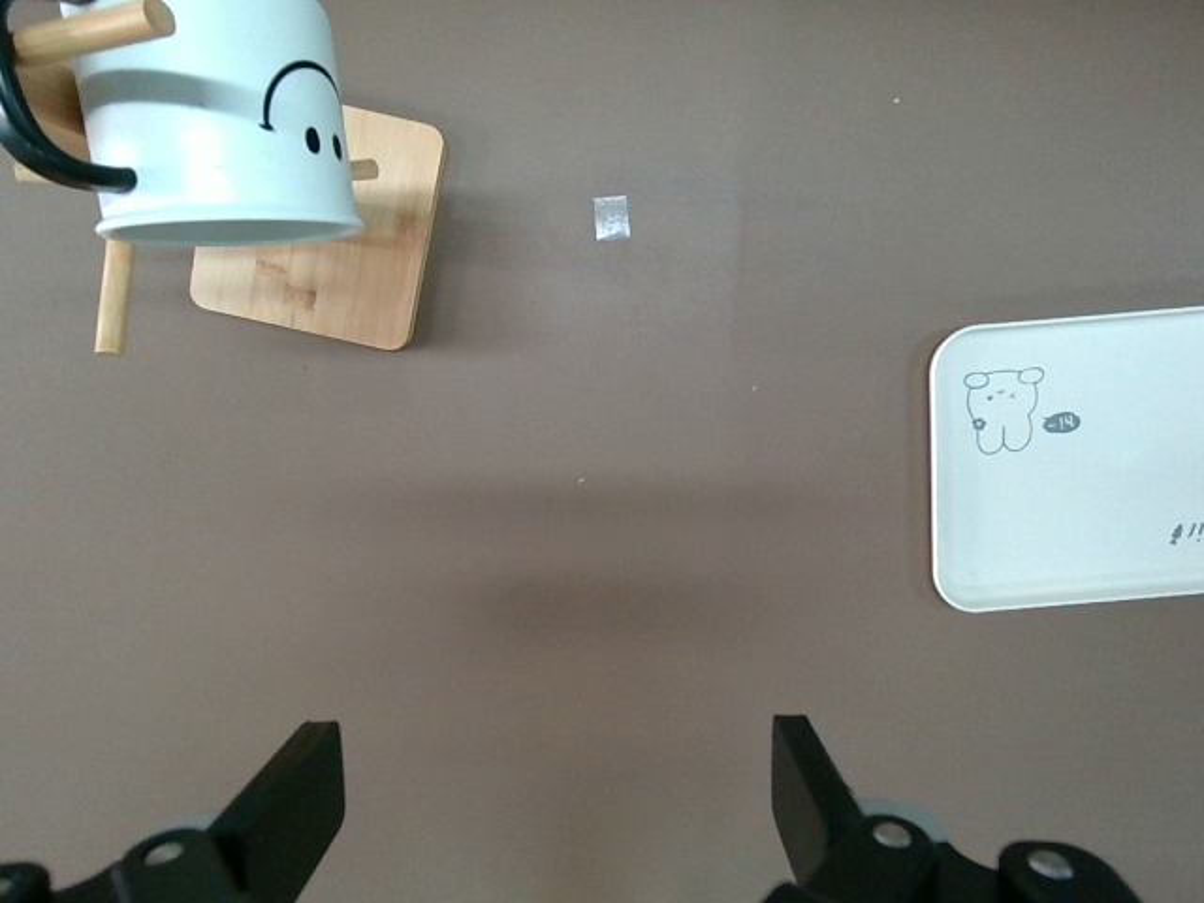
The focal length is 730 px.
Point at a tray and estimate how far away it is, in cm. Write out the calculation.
Pixel: (1067, 422)
Endpoints: (1066, 319), (1070, 603)
Apparent size = sqrt((1070 - 1066)^2 + (603 - 319)^2) = 284 px
True size ≈ 21.8 cm
Depth = focal length * true size / apparent size = 730 * 21.8 / 284 = 56.0 cm
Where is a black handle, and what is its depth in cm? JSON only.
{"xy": [72, 177], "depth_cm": 22.3}
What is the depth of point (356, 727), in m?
0.586
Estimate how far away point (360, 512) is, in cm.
55.8
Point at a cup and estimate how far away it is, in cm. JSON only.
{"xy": [215, 130], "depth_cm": 24.0}
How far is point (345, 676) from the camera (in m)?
0.579
